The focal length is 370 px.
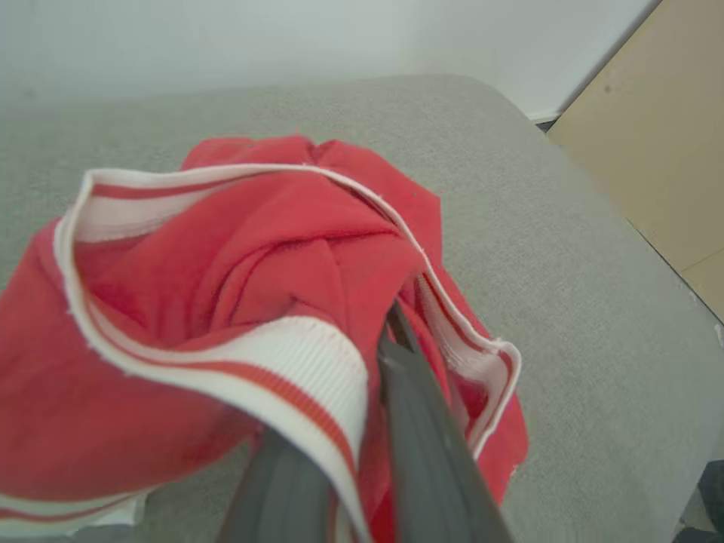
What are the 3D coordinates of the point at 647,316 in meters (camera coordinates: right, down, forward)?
(0.269, 0.043, 0.347)

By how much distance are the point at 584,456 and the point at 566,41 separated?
3.219 ft

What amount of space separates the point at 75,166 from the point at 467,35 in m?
0.70

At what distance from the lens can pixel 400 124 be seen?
37.2 cm

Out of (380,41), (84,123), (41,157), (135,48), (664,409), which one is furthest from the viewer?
(380,41)

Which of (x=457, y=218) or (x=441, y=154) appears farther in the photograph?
(x=441, y=154)

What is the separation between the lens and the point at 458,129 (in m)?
0.41

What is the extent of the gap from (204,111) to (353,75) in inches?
14.89

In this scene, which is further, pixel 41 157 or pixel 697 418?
pixel 697 418

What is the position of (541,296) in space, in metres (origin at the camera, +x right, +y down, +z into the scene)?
(0.143, 0.020, 0.296)

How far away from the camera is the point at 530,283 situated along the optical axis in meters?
0.30

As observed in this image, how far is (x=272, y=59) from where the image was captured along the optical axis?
1.605 ft

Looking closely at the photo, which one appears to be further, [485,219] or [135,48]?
[135,48]

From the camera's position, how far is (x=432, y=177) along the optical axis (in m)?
0.33

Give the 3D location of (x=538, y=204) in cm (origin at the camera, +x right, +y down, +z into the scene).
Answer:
(17.7, -6.7, 37.7)

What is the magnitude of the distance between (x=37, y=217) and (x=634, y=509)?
40.3 cm

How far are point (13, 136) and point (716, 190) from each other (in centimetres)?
125.4

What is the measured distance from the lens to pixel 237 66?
466 millimetres

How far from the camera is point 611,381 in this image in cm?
27.9

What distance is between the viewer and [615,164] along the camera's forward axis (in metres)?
1.05

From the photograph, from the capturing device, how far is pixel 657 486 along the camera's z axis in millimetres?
251

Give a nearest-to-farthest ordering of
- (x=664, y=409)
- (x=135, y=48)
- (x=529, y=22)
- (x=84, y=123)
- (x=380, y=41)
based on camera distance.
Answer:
(x=84, y=123) < (x=664, y=409) < (x=135, y=48) < (x=380, y=41) < (x=529, y=22)

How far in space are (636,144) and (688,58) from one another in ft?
0.69
